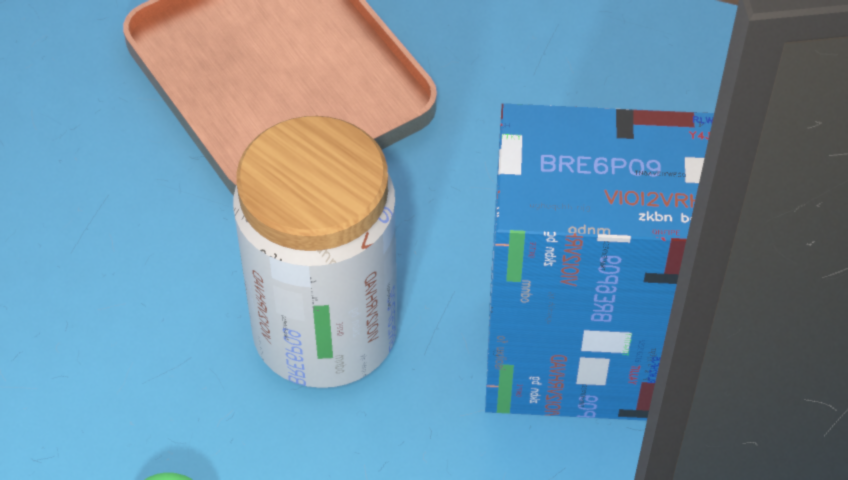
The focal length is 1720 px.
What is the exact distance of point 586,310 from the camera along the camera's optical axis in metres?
0.75

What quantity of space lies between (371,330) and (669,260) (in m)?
0.16

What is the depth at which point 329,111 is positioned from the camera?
3.043 ft

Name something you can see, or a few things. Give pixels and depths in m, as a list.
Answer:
- jar (318, 250): 0.736 m
- tray (276, 70): 0.944 m

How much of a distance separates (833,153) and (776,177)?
0.01 meters

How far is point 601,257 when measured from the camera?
71.2 cm

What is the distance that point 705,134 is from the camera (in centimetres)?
73.1

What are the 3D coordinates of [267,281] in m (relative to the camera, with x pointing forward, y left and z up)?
(0.763, 0.069, -0.018)

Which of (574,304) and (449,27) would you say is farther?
(449,27)

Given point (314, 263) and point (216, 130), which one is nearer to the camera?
point (314, 263)

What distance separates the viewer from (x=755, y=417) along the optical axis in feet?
1.65

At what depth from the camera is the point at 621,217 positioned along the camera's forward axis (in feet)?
2.31

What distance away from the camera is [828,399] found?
1.643 ft

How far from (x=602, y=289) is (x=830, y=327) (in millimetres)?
267

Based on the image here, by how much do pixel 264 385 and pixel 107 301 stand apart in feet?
0.31

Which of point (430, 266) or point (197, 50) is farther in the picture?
point (197, 50)

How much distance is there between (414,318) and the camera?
855 millimetres

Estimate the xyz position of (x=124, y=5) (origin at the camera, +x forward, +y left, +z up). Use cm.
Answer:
(97.6, 17.0, 13.3)
